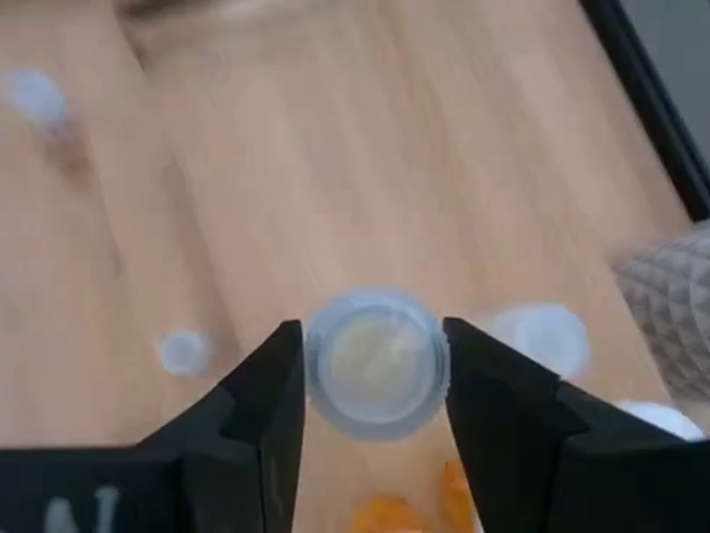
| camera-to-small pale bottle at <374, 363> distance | 9.6 centimetres. |
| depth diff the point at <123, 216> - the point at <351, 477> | 15.3 centimetres. |
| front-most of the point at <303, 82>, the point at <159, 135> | The point at <303, 82>. |
